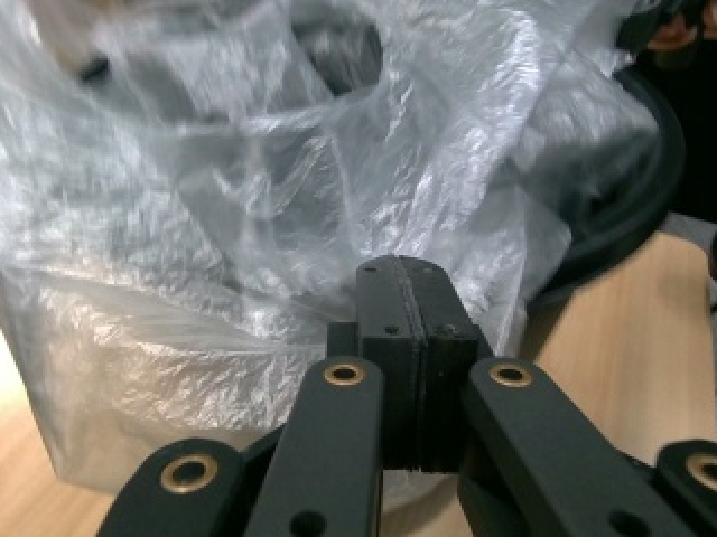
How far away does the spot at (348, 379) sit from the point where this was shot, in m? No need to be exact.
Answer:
0.07 meters from the camera.
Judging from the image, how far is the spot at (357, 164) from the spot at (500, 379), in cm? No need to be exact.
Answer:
Roughly 12 centimeters.
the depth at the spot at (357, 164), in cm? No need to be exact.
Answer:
17 centimeters from the camera.
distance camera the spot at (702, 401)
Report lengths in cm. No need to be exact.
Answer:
Roughly 41 centimeters from the viewpoint.
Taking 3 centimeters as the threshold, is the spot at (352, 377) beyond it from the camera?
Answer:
yes
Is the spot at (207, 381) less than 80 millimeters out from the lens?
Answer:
no
